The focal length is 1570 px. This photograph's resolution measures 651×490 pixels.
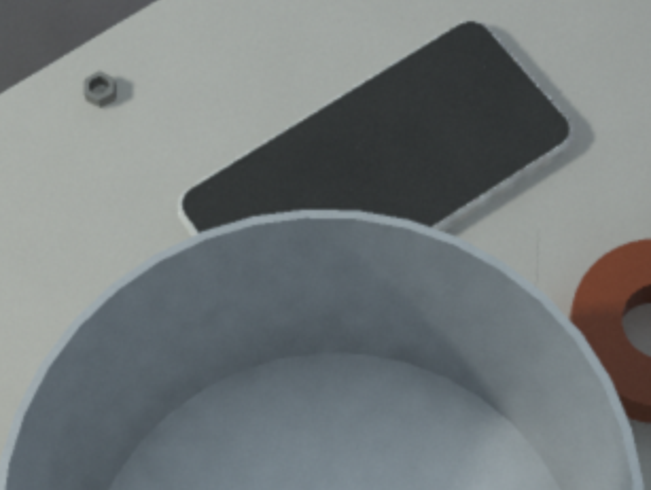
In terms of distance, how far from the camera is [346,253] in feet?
1.78

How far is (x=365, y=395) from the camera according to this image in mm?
612

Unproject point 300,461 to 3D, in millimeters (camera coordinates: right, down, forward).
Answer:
(-10, 83, 601)

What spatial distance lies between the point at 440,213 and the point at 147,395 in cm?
14.4

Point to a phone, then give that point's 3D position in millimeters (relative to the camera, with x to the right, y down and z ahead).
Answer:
(399, 143), at (31, -42, 656)

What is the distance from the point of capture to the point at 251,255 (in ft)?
1.77

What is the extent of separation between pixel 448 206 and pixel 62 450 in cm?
19.4

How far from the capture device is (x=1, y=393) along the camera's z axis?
24.55 inches

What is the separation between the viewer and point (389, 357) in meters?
0.62

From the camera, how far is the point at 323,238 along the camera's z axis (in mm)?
535

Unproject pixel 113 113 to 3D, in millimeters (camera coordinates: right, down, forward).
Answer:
(-91, -56, 678)

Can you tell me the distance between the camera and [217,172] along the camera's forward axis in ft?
2.14

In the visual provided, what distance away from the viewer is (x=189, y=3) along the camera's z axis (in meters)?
0.70
